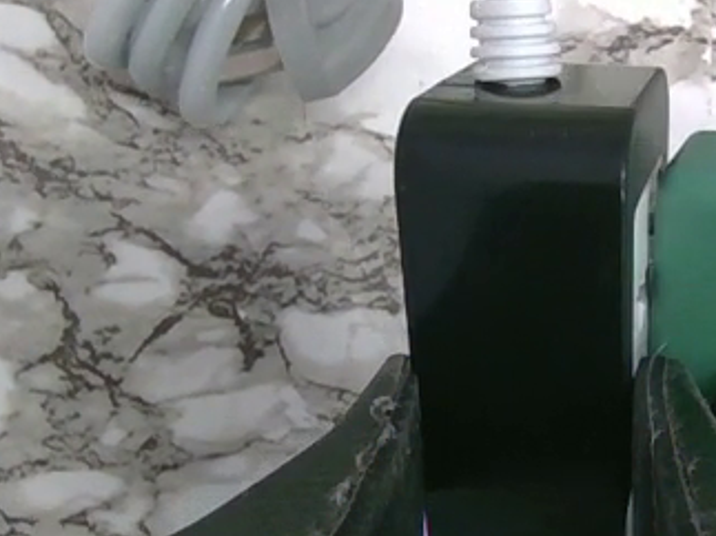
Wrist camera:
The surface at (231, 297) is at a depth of 25 cm.
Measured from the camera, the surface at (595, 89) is 13 cm away.
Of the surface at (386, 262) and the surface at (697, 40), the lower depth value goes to the surface at (386, 262).
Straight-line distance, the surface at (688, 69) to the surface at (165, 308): 19 cm.
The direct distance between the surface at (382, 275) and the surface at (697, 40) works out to 14 cm.
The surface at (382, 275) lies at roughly 27 cm from the camera.
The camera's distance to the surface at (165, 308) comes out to 25 cm.
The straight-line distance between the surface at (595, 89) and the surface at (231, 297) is 14 cm.
